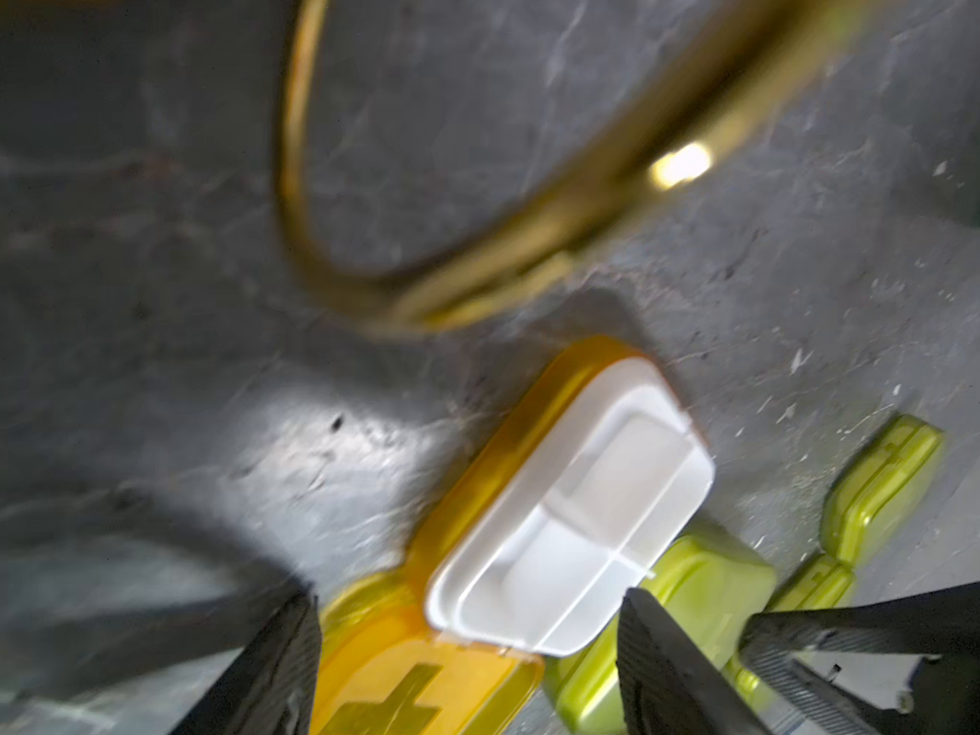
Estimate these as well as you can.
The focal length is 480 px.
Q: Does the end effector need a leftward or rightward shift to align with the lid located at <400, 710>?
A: left
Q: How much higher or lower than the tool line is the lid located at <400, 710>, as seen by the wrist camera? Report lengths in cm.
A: down: 3.5cm
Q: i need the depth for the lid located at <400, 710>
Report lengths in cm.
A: about 11.4cm
